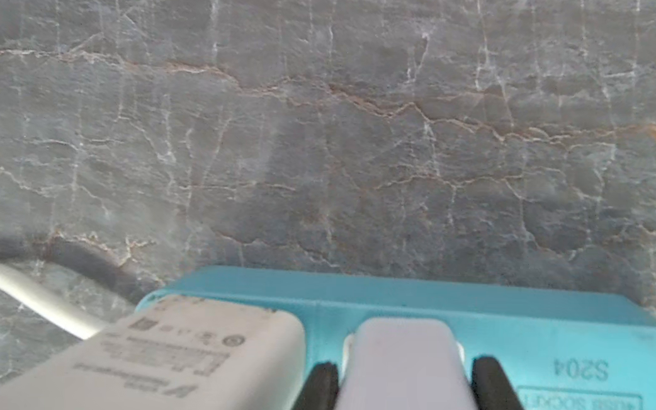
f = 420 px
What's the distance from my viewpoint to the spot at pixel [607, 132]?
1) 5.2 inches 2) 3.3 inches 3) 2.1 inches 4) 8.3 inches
1) 5.2 inches
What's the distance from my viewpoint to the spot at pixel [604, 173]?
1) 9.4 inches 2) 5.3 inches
2) 5.3 inches
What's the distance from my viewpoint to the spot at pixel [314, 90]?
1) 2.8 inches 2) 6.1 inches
2) 6.1 inches
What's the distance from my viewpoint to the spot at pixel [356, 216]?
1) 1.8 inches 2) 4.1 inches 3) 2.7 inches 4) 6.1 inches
4) 6.1 inches
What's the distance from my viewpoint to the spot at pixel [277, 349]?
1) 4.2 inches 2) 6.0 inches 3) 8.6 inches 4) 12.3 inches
1) 4.2 inches
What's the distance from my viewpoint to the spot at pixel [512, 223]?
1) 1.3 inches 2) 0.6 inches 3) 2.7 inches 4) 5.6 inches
4) 5.6 inches
